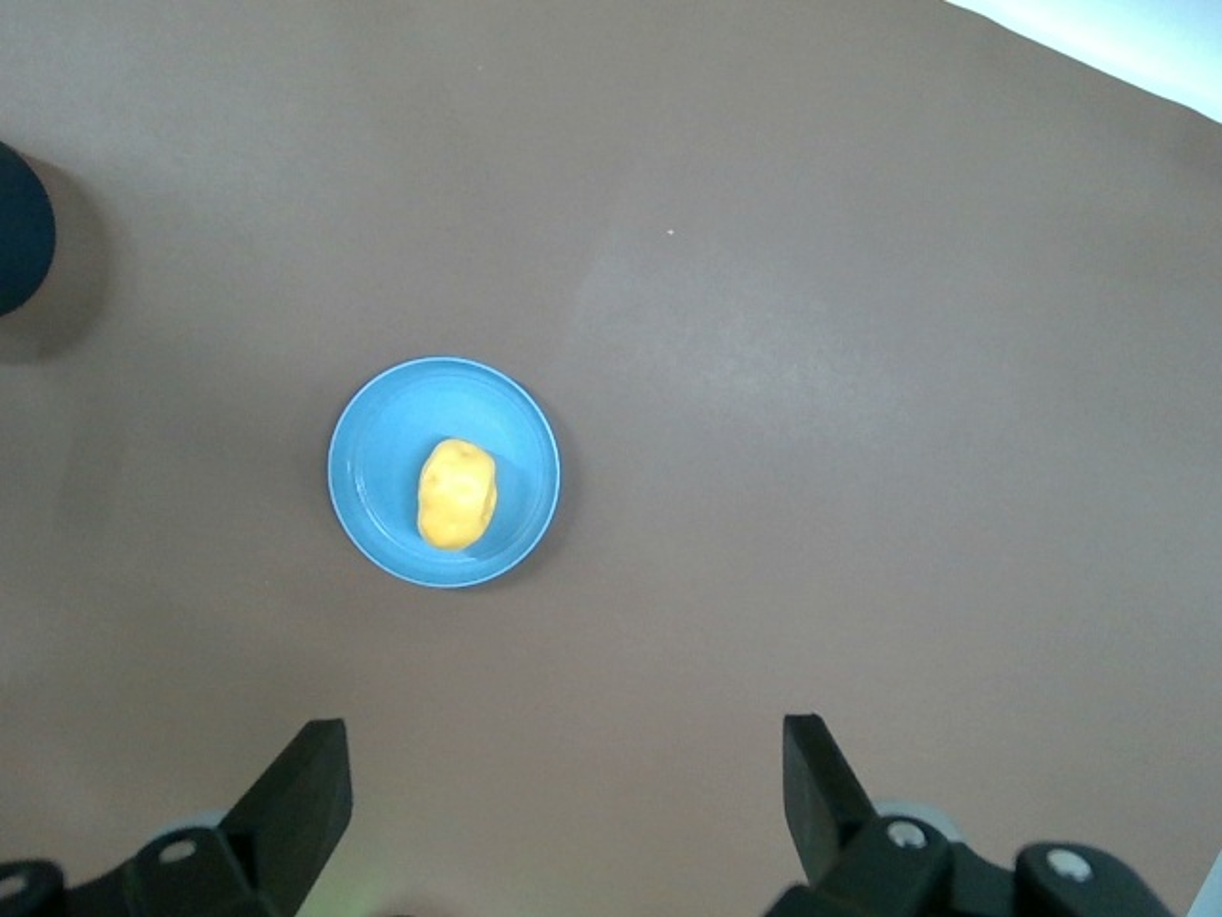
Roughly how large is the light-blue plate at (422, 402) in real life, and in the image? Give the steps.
Actual span ≈ 19.8 cm
Edges: (444, 358), (444, 587)
Apparent span = 587 - 358 = 229 px
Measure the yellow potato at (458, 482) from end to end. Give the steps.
Actual span ≈ 9.0 cm
Edges: (458, 440), (458, 549)
Apparent span = 549 - 440 = 109 px
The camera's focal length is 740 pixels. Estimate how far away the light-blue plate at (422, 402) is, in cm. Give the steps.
Distance from the camera = focal length × actual span / apparent span = 740 × 19.8 / 229 = 64.0 cm
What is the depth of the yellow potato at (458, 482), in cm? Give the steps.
Distance from the camera = focal length × actual span / apparent span = 740 × 9.0 / 109 = 61.1 cm
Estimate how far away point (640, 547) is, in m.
0.663
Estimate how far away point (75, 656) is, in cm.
67.0
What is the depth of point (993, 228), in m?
0.635
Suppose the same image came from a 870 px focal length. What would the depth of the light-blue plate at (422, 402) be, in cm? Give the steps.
Distance from the camera = focal length × actual span / apparent span = 870 × 19.8 / 229 = 75.2 cm
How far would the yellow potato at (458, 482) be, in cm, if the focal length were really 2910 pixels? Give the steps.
Distance from the camera = focal length × actual span / apparent span = 2910 × 9.0 / 109 = 240.3 cm
